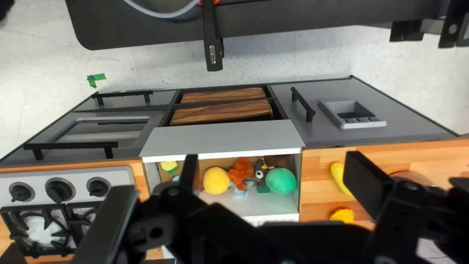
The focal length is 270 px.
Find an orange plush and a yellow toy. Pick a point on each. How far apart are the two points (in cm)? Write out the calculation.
Orange plush: pixel (242, 171), depth ≈ 68.0 cm
Yellow toy: pixel (215, 176), depth ≈ 69.1 cm
Gap across the image ≈ 6.9 cm
Depth gap = 69.1 - 68.0 = 1.1 cm
Distance = sqrt(gap across the image^2 + depth gap^2) = sqrt(6.9^2 + 1.1^2) = 7.0 cm
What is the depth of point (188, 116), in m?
0.816
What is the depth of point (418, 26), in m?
0.323
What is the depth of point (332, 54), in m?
1.054
